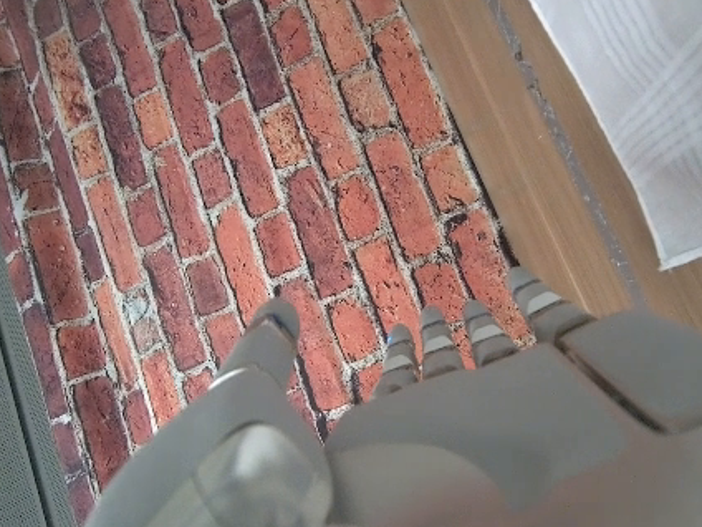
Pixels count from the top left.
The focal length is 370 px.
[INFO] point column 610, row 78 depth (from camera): 16.9 centimeters.
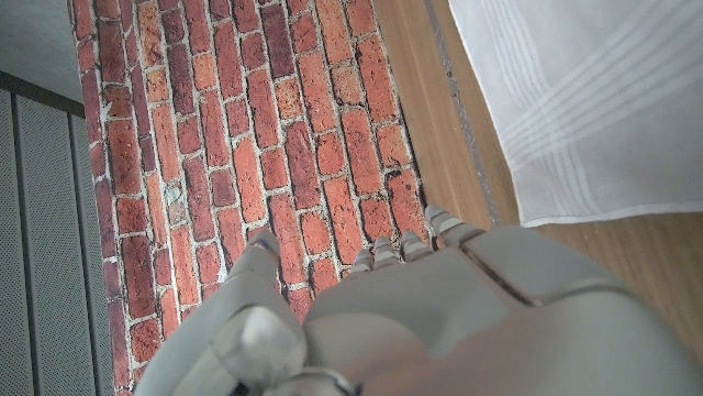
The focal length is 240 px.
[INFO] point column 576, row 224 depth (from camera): 14.6 centimeters.
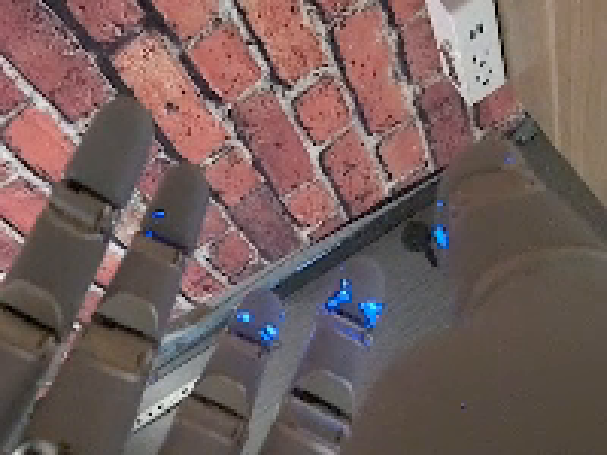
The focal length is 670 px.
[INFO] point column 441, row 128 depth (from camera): 98.2 centimeters.
